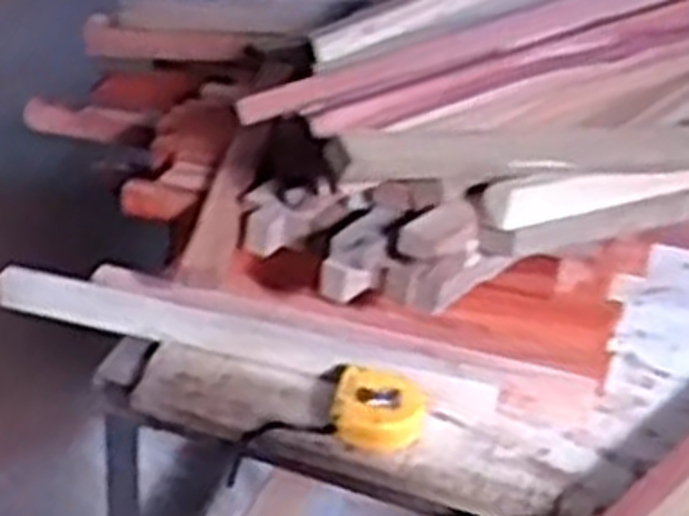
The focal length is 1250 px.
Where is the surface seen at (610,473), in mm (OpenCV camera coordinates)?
(186, 158, 971)

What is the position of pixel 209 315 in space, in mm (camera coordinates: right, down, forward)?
(-111, 47, 1037)

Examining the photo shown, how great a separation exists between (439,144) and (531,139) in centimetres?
8.2

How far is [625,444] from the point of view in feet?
3.285

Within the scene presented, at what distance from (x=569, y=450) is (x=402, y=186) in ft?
0.761

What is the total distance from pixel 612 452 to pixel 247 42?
0.546m

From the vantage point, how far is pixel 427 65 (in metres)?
1.016

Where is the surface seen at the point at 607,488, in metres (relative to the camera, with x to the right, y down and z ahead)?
(0.181, 0.167, 0.960)

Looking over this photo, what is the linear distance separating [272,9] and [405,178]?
0.390m

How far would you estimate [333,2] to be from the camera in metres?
1.263

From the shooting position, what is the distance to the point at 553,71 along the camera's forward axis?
101.9cm

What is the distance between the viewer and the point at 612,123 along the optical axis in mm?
1034

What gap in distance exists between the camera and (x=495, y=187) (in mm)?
964

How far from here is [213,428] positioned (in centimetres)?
98.7

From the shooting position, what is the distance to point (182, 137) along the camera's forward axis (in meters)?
1.148

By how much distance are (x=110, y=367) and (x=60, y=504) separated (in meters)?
0.907

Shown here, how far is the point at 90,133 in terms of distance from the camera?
1.333 meters
